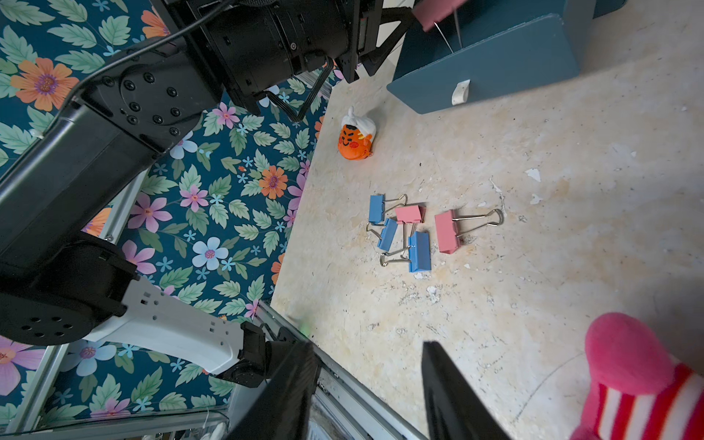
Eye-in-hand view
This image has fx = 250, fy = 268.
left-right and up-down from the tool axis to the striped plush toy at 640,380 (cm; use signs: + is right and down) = (+15.4, +5.2)
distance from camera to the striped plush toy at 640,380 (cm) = 13.7
